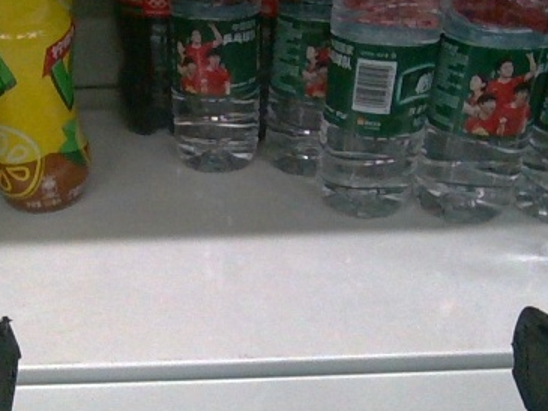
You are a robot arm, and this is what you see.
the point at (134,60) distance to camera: 46 cm.
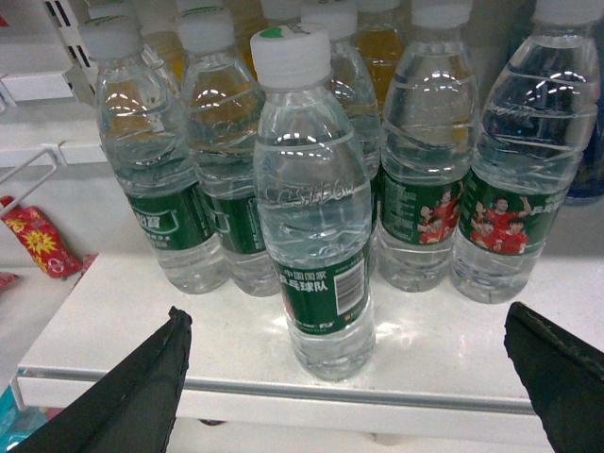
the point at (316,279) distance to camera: 20 cm.
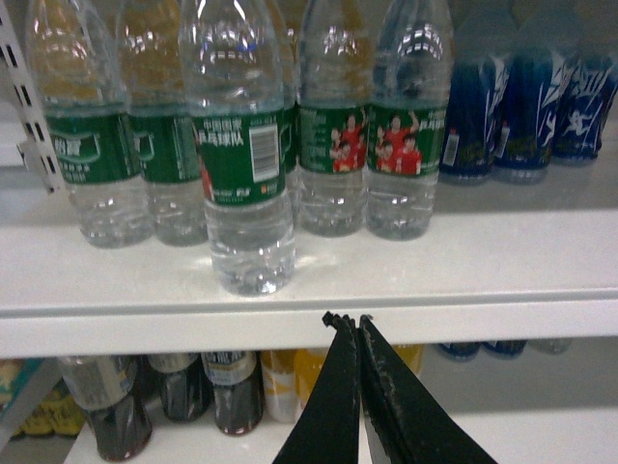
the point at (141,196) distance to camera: 33 cm.
